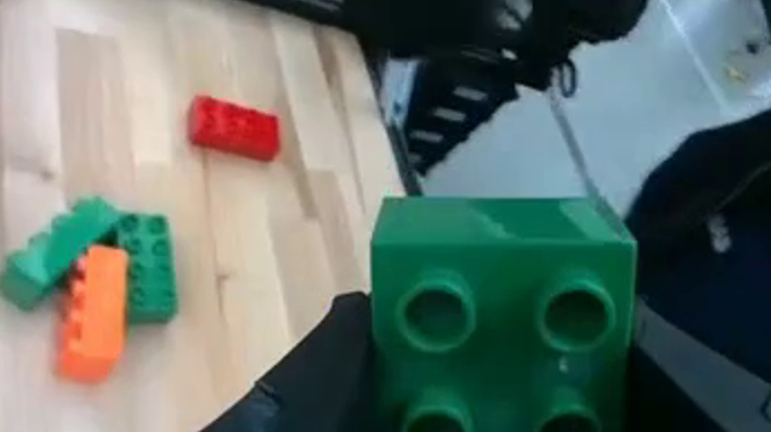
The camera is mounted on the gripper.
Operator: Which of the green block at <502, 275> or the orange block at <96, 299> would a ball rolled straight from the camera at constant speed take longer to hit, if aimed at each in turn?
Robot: the orange block
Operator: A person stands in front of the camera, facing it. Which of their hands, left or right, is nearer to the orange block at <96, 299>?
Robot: right
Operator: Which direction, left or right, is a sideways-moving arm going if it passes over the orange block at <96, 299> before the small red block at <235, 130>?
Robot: right
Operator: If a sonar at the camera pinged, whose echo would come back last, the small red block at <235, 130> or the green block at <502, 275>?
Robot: the small red block
